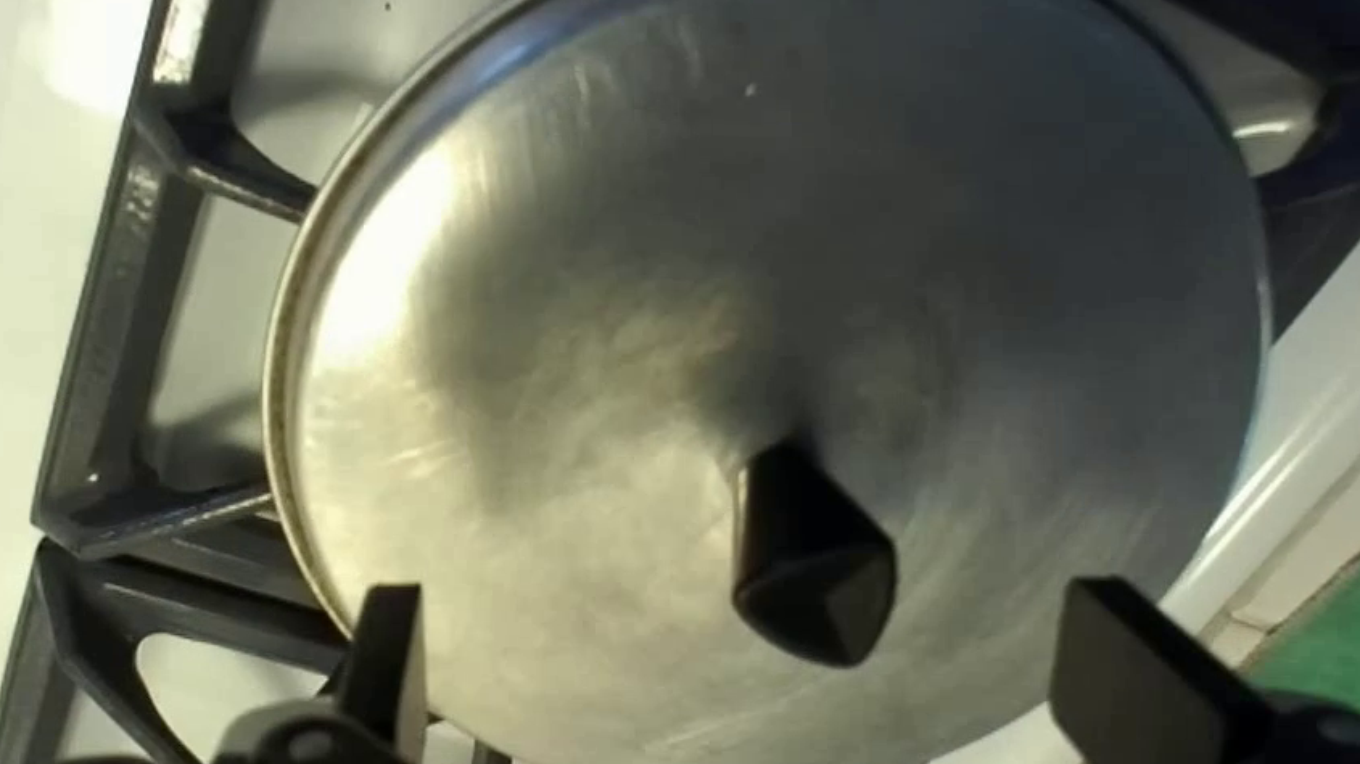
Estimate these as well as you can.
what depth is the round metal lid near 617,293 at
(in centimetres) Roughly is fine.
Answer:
I'd estimate 17 centimetres.
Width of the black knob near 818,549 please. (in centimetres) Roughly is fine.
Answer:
I'd say 3 centimetres.
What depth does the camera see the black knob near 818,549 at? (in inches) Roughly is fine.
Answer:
Maybe 6 inches.
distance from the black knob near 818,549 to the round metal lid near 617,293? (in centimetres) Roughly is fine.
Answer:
About 5 centimetres apart.
